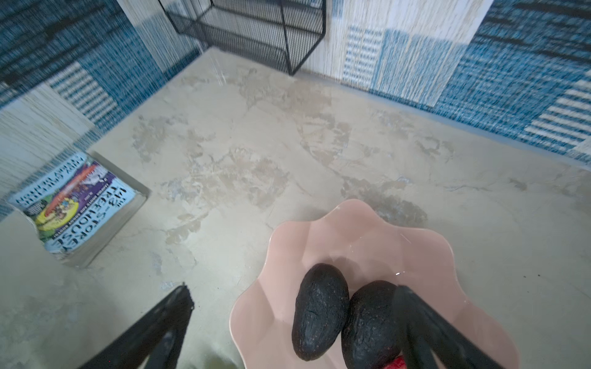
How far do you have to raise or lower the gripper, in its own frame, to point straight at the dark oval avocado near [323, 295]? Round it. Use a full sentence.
The TCP, moving up or down in gripper coordinates to center on the dark oval avocado near [323, 295], needs to go 11 centimeters down.
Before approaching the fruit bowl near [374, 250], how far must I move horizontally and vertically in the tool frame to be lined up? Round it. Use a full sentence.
The in-plane displacement from the gripper axis to the fruit bowl near [374, 250] amounts to 11 centimeters right and 10 centimeters down.
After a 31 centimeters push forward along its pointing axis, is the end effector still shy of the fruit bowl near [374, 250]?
no
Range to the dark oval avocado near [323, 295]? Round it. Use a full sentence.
The dark oval avocado near [323, 295] is at a depth of 21 centimeters.
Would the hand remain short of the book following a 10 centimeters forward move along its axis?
yes
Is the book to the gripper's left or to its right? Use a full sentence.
To reach the book, the hand has to go left.
